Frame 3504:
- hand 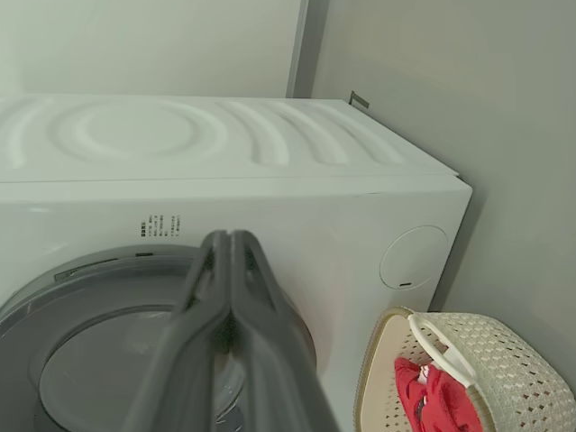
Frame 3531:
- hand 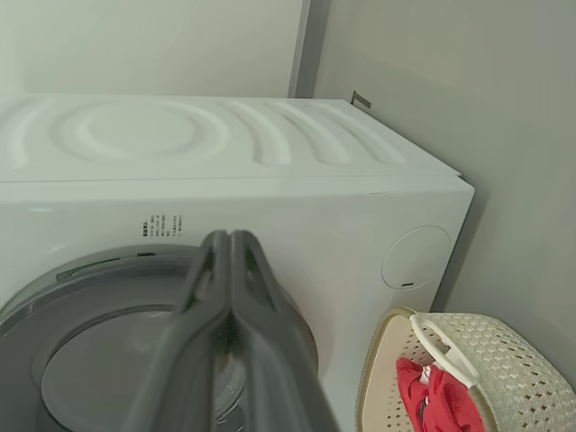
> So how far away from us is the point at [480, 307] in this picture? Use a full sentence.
The distance between the lens and the point at [480, 307] is 65.8 centimeters.
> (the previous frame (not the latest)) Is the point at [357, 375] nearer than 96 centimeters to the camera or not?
yes
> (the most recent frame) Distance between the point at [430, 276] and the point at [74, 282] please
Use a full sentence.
The distance of the point at [430, 276] from the point at [74, 282] is about 48.3 centimeters.
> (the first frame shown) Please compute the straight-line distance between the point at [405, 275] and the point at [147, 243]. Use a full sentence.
The direct distance between the point at [405, 275] and the point at [147, 243] works out to 36.3 centimeters.
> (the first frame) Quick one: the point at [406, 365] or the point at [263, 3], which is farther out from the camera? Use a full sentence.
Out of the point at [263, 3] and the point at [406, 365], the one further from the camera is the point at [263, 3].
